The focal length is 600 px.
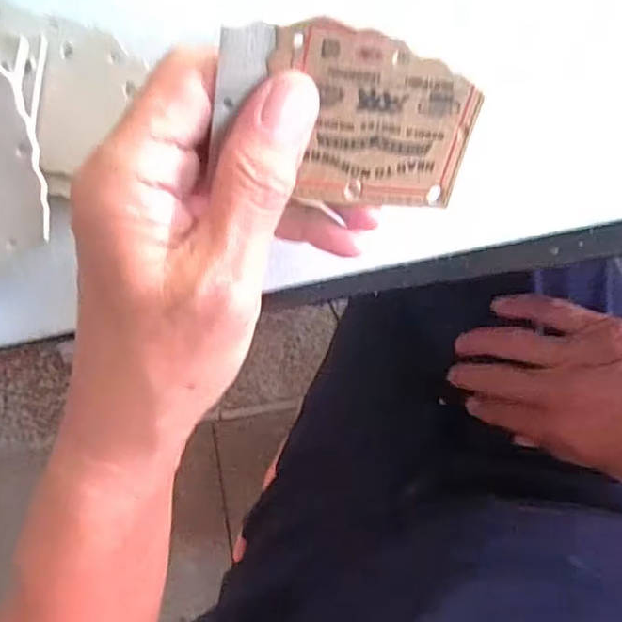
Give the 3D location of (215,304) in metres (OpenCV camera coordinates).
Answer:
(-0.026, -0.002, 0.167)

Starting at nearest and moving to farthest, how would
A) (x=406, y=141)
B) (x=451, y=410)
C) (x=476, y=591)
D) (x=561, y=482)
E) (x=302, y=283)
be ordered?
(x=406, y=141), (x=302, y=283), (x=476, y=591), (x=561, y=482), (x=451, y=410)

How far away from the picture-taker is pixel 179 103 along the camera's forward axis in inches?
6.59

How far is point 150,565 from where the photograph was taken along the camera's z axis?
0.771ft

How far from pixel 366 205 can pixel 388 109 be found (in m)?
0.034

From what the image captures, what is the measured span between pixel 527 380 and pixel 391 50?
0.800 ft

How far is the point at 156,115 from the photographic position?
0.165m

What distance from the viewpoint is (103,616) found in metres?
0.214

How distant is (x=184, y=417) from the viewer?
0.188 m

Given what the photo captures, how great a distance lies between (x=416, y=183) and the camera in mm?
203

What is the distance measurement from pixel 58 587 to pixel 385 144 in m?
0.180

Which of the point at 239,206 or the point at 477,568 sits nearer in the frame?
the point at 239,206

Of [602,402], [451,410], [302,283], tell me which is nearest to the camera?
[302,283]

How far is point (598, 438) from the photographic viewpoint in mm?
324

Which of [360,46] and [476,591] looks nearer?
[360,46]

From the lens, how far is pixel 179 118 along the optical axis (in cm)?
16.8

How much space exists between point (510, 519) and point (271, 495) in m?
0.164

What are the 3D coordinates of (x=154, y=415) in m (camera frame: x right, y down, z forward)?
(-0.047, 0.031, 0.181)

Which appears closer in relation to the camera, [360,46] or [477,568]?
[360,46]

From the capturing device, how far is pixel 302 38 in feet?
0.548

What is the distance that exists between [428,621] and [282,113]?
22.5 cm

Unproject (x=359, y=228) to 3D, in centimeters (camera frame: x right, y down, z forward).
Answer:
(1.7, -2.9, 20.9)
